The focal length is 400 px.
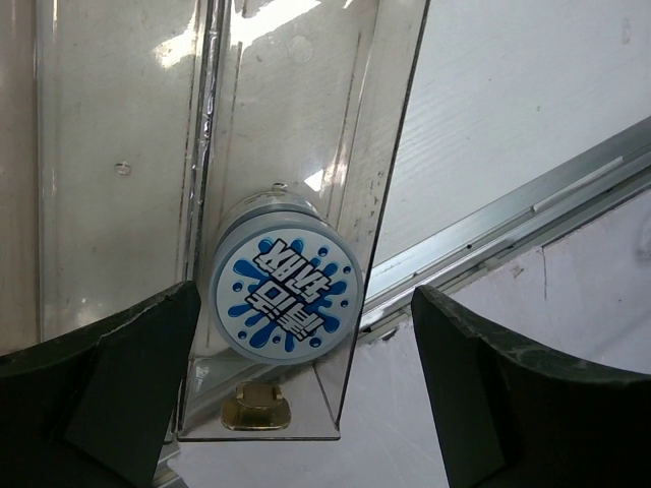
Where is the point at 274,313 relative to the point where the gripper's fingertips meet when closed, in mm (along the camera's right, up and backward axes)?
(-13, -10, -15)

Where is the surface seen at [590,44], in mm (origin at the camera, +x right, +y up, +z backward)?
(161, 121, -234)

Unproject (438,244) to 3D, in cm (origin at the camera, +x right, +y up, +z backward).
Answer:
(7.7, 0.2, -25.5)

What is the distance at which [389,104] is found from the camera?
0.723 ft

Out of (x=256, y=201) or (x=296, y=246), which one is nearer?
(x=296, y=246)

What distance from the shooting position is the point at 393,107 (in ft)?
0.725

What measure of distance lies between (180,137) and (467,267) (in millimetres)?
193

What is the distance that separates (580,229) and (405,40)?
0.174m

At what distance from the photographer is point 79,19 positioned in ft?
0.588

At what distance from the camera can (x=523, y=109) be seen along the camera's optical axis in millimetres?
237

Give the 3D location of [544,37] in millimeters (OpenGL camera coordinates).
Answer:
(130, 121, -227)

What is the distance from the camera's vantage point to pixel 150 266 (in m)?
0.219

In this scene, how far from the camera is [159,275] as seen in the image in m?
0.222

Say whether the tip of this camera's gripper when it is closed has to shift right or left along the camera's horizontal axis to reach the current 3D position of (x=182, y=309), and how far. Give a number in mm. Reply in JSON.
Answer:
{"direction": "left", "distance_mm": 41}

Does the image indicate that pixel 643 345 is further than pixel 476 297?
Yes

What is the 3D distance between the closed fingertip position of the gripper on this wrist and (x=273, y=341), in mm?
32

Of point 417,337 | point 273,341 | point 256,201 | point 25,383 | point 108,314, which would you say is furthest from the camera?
point 108,314

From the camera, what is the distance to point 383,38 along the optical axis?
20.9 centimetres

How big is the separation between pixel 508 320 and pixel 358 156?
0.526ft

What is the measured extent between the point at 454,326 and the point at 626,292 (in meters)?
0.274

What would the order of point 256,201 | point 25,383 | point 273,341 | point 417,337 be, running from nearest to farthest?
point 25,383, point 417,337, point 273,341, point 256,201

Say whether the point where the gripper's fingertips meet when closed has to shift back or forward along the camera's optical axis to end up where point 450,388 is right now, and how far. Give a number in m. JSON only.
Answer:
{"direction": "back", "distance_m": 0.042}

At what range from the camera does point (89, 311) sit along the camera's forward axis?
220mm

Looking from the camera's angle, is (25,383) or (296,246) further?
(296,246)

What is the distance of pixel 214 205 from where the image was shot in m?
0.216

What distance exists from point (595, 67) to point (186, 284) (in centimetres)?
26.5

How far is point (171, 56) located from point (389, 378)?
23.3 cm
